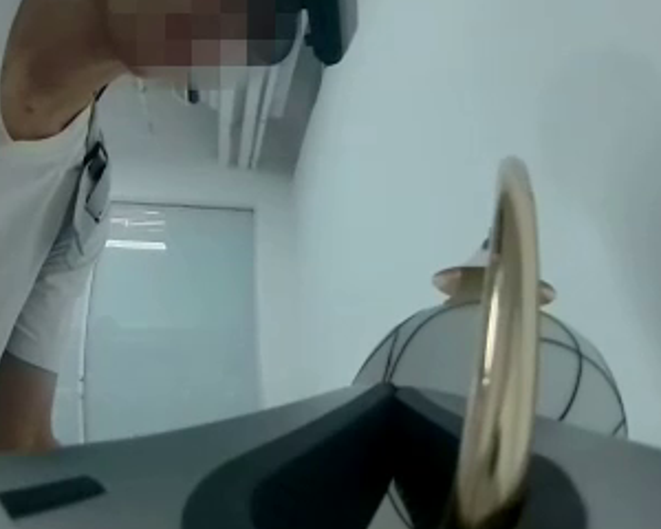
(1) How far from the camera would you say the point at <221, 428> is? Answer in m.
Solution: 0.08 m.
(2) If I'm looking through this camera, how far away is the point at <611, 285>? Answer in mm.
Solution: 332 mm.
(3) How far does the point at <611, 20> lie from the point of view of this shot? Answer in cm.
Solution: 27 cm.
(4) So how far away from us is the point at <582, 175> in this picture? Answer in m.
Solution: 0.36 m.
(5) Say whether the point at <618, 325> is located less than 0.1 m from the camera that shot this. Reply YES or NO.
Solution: NO.
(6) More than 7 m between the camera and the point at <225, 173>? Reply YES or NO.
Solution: NO.
